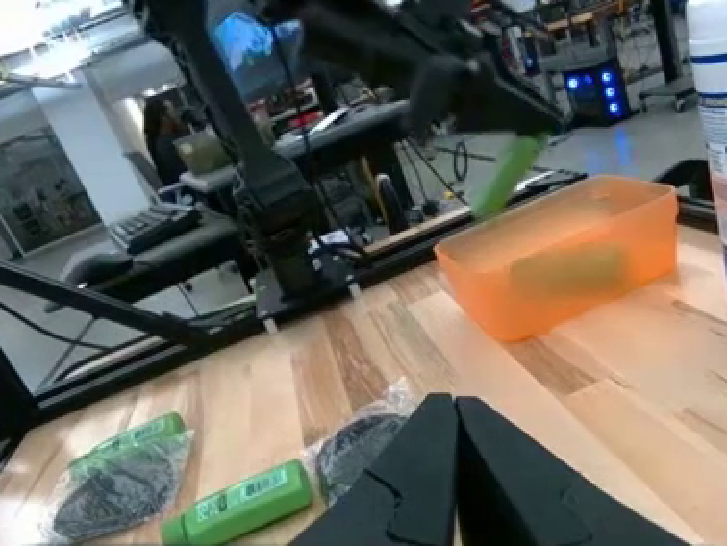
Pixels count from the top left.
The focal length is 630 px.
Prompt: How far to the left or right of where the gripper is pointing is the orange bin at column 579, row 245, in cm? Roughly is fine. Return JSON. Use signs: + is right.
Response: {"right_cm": 13}

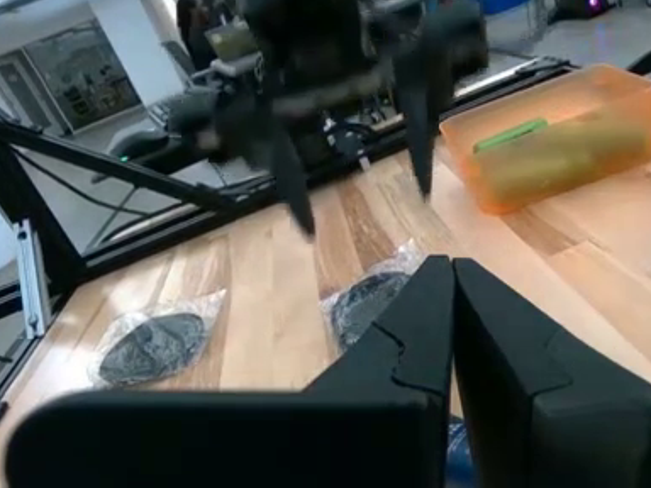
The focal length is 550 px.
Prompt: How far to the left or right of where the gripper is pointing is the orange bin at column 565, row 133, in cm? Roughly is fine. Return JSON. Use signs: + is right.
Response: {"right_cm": 13}

